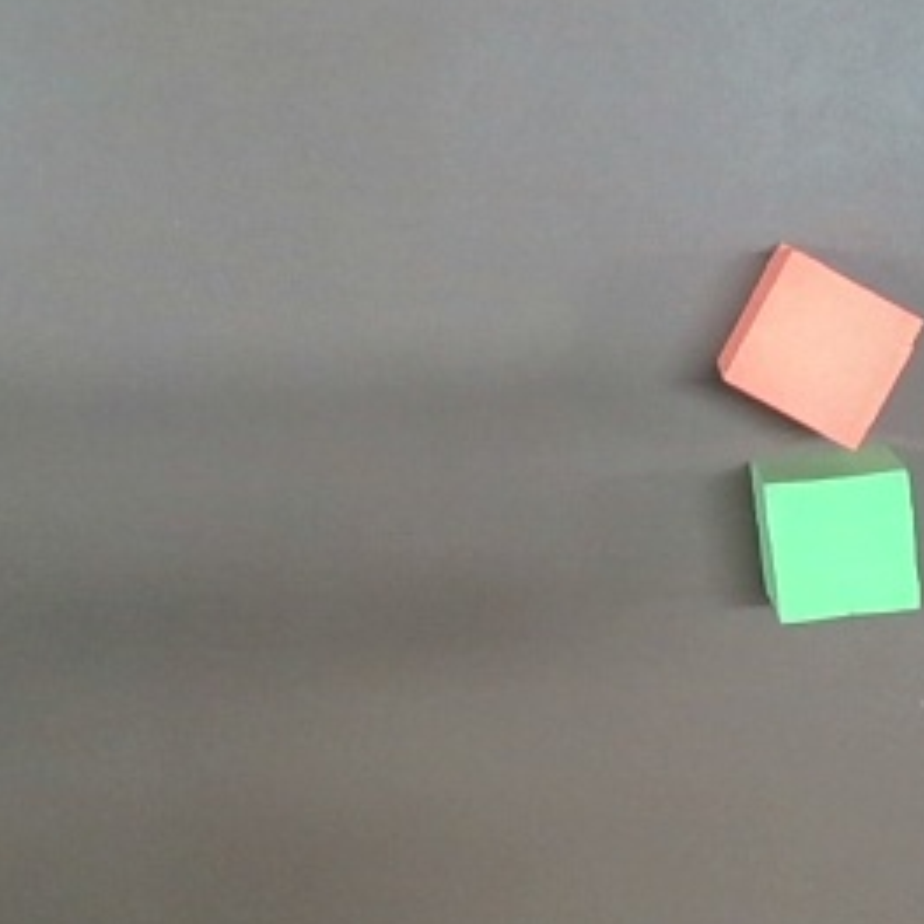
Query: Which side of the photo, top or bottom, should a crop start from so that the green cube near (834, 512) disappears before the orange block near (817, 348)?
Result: bottom
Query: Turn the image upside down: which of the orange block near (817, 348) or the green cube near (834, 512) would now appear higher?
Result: the green cube
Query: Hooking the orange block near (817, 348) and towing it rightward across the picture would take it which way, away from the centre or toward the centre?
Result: away from the centre
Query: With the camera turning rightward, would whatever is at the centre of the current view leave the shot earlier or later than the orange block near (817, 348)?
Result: earlier
